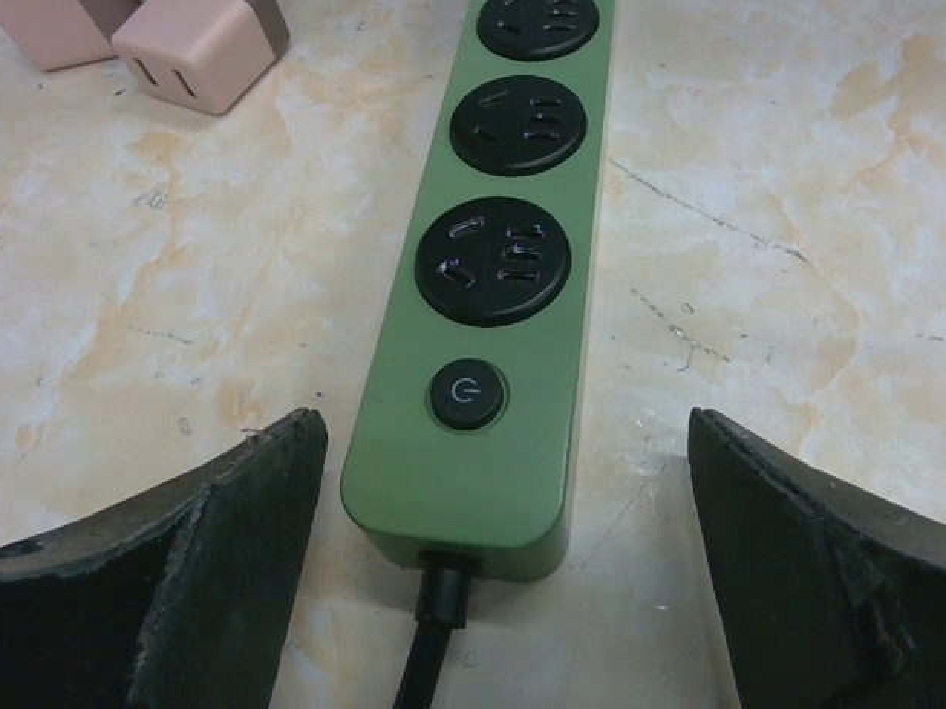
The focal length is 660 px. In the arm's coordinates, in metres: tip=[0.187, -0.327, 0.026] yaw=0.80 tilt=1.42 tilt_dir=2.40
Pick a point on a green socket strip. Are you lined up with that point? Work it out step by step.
Green socket strip: pixel (458, 487)
Going straight down, the gripper lands at: (503, 427)
Error right in the image: about -0.007 m
Error up in the image: about -0.018 m
Image right, in the arm's axes = (cos(yaw), sin(yaw)) = (cos(0.80), sin(0.80)) = (0.697, 0.717)
Image up, in the arm's axes = (-sin(yaw), cos(yaw)) = (-0.717, 0.697)
Move = error right * image right + error up * image up = -0.007 * (0.697, 0.717) + (-0.018) * (-0.717, 0.697) = (0.008, -0.018) m
New position = tip + move = (0.187, -0.327) + (0.008, -0.018) = (0.195, -0.345) m
Distance to move = sqrt(0.008^2 + (-0.018)^2) = 0.01970 m
Lined up (within 0.02 m)? 0.01970 < 0.02, so yes
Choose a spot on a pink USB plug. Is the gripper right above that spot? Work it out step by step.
Pink USB plug: pixel (202, 39)
Going straight down, the gripper lands at: (503, 427)
Error right in the image: about -0.099 m
Error up in the image: about 0.137 m
Image right, in the arm's axes = (cos(yaw), sin(yaw)) = (cos(0.80), sin(0.80)) = (0.697, 0.717)
Image up, in the arm's axes = (-sin(yaw), cos(yaw)) = (-0.717, 0.697)
Move = error right * image right + error up * image up = -0.099 * (0.697, 0.717) + 0.137 * (-0.717, 0.697) = (-0.167, 0.025) m
New position = tip + move = (0.187, -0.327) + (-0.167, 0.025) = (0.020, -0.302) m
Distance to move = sqrt((-0.167)^2 + 0.025^2) = 0.169 m
Lined up (within 0.02 m)? 0.169 >= 0.02, so no
